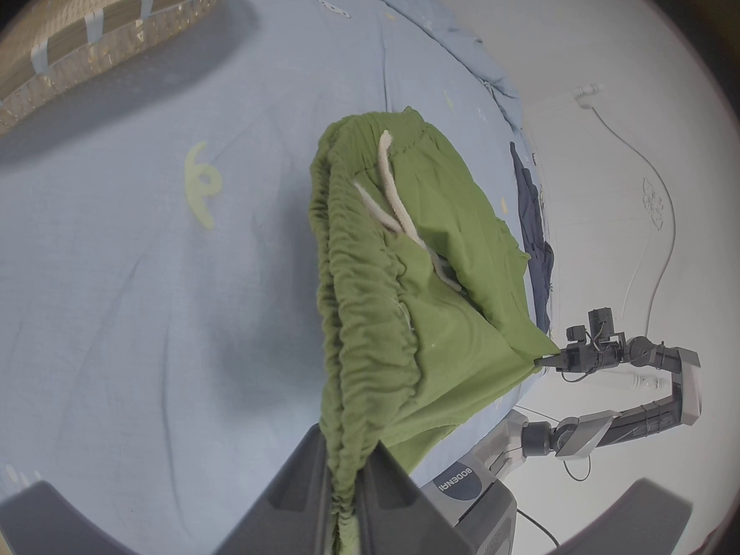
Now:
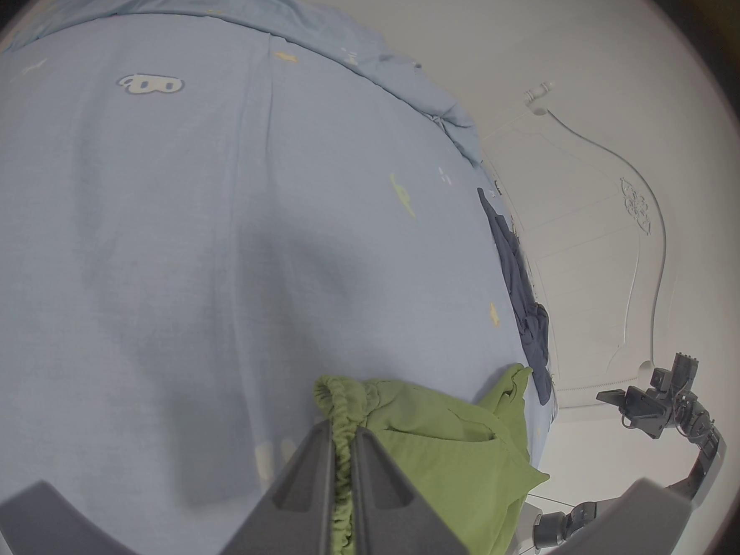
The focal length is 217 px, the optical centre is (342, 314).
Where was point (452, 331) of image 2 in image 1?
[471, 173]
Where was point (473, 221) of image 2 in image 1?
[498, 151]
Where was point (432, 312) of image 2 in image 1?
[460, 154]
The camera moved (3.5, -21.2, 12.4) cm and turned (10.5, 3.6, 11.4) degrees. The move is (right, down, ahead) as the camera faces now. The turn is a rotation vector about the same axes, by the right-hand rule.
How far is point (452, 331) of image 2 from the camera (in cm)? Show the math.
Match in image 1: (471, 173)
Lens distortion: too large to triangulate
Depth by eye ~ 19.0 cm
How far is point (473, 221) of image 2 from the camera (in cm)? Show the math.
Match in image 1: (498, 151)
Lens distortion: too large to triangulate
Depth by eye ~ 33.7 cm
